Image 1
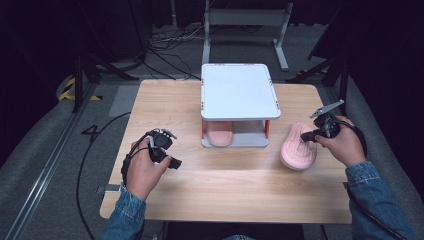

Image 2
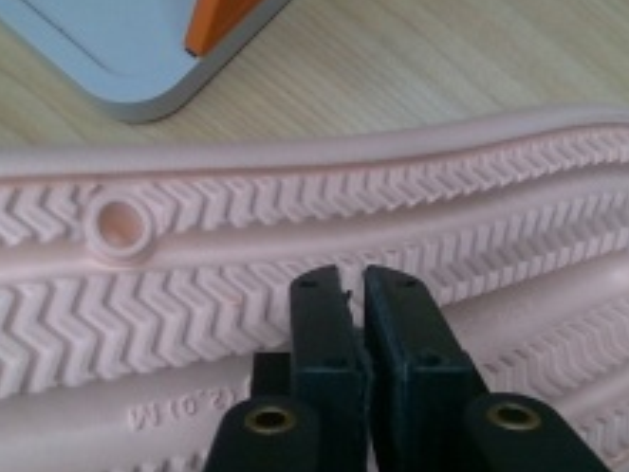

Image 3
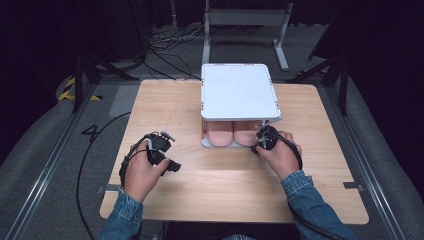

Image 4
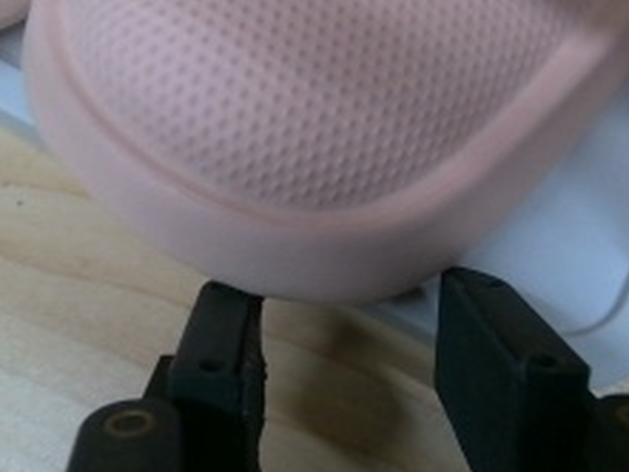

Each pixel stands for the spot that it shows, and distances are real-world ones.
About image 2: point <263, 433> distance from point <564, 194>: 11.6 centimeters.
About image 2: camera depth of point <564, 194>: 15.4 centimeters.
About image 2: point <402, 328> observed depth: 8.4 centimeters.
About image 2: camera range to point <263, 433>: 6.6 centimeters.
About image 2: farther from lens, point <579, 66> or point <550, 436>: Point <579, 66>.
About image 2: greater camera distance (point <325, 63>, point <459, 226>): Point <325, 63>.
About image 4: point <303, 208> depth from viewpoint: 8.4 centimeters.
